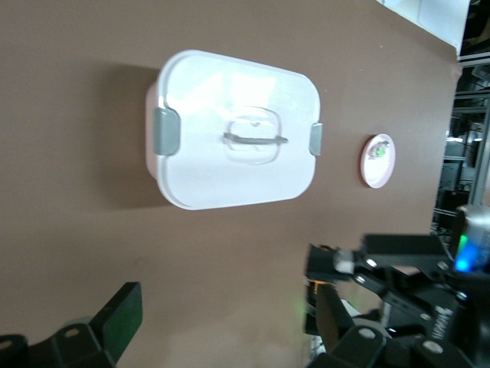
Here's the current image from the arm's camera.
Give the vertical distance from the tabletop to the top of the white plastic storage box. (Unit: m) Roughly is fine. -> Its top is 0.16 m up.
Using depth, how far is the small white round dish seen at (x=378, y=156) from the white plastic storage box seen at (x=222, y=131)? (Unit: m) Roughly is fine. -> It's about 0.71 m.
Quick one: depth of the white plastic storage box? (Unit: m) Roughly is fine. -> Approximately 0.47 m.
